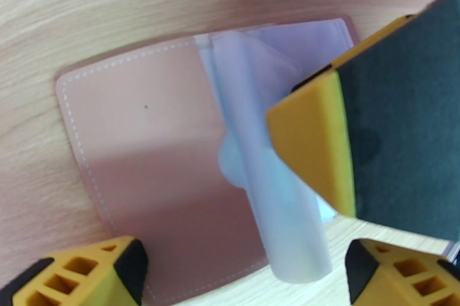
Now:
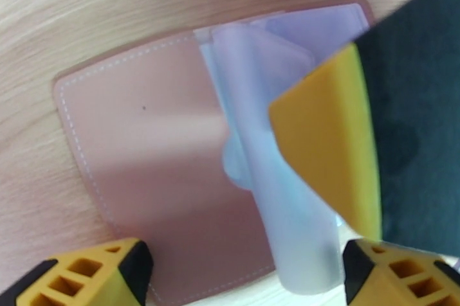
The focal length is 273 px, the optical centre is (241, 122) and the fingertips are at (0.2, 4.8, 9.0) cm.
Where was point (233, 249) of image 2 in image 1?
[225, 246]
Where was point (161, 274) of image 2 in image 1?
[156, 272]
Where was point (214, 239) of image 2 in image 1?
[206, 237]
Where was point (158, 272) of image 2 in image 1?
[153, 269]
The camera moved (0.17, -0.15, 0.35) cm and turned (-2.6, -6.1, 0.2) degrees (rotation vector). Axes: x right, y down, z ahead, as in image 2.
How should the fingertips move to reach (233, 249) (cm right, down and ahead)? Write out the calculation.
Same point in image 1: (225, 246)
Lens distortion: too large to triangulate
Estimated depth ~ 10.6 cm
Right of the camera ~ -0.3 cm
Down from the camera ~ 5.4 cm
Offset = (right, down, depth) - fingertips = (-0.3, 5.4, 10.6) - (0.2, 4.8, 9.0) = (-0.5, 0.6, 1.6) cm
Between the fingers? maybe
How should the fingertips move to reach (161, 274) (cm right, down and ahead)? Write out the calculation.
Same point in image 1: (156, 272)
Lens distortion: too large to triangulate
Estimated depth ~ 9.6 cm
Right of the camera ~ -3.4 cm
Down from the camera ~ 6.4 cm
Offset = (right, down, depth) - fingertips = (-3.4, 6.4, 9.6) - (0.2, 4.8, 9.0) = (-3.6, 1.6, 0.6) cm
Between the fingers? maybe
